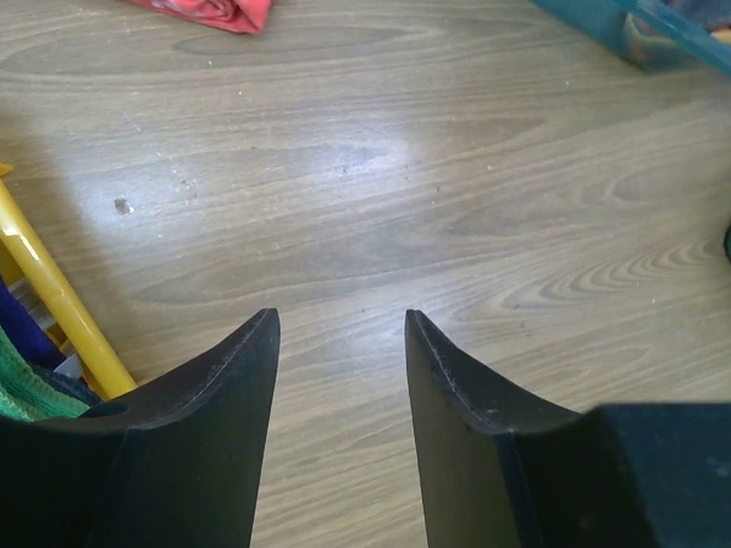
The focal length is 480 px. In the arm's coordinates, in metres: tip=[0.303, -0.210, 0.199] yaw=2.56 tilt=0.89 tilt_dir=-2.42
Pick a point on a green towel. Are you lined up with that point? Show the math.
Green towel: at (5, 386)
Where the gripper would land if it went straight down: (270, 281)
Offset right in the image ≈ -0.110 m
Offset up in the image ≈ -0.027 m
Image right, in the arm's axes = (cos(yaw), sin(yaw)) = (cos(2.56), sin(2.56)) = (-0.836, 0.549)
Image up, in the arm's axes = (-sin(yaw), cos(yaw)) = (-0.549, -0.836)
Move = offset right · image right + offset up · image up = -0.110 · (-0.836, 0.549) + (-0.027) · (-0.549, -0.836) = (0.107, -0.038) m
New position = tip + move = (0.303, -0.210) + (0.107, -0.038) = (0.410, -0.248) m
Distance to move = √(0.107² + (-0.038)²) = 0.114 m
Lined up (within 0.02 m)? 0.114 ≥ 0.02, so no
